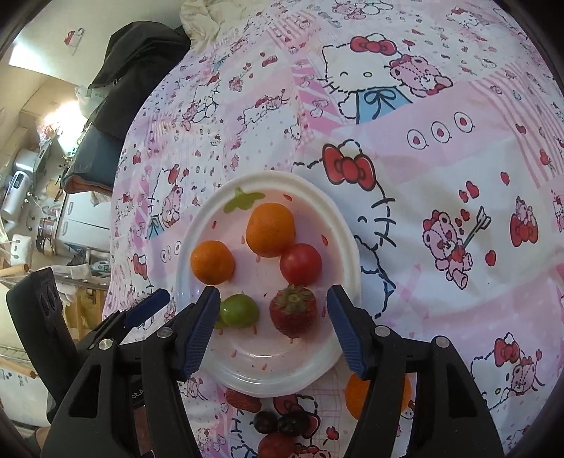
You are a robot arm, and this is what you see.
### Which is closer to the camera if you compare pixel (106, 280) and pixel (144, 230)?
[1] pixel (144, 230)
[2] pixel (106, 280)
1

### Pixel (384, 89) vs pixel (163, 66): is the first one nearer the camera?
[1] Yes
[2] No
1

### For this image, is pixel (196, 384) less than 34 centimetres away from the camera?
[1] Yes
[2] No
1

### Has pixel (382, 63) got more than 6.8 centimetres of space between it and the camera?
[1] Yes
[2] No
1

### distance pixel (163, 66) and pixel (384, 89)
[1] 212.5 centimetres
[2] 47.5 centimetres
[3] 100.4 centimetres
3

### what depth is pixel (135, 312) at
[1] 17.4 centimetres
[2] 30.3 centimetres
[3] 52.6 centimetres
1

